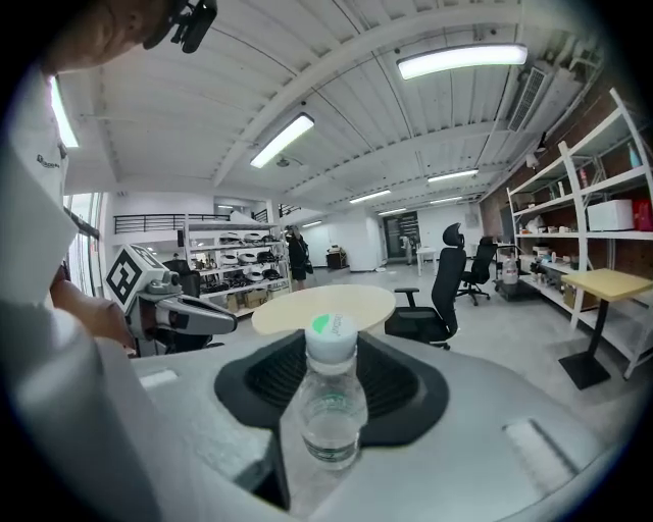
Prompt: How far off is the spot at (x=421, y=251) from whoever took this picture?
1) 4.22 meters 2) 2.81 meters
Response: 1)

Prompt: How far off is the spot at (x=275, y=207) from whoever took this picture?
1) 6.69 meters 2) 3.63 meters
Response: 2)

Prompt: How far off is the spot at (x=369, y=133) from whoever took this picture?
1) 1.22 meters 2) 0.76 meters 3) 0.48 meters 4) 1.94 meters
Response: 4)

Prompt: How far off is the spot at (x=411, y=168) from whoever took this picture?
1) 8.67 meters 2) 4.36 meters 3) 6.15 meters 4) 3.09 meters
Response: 4)

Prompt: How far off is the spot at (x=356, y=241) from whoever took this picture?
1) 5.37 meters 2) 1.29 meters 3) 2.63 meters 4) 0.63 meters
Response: 1)

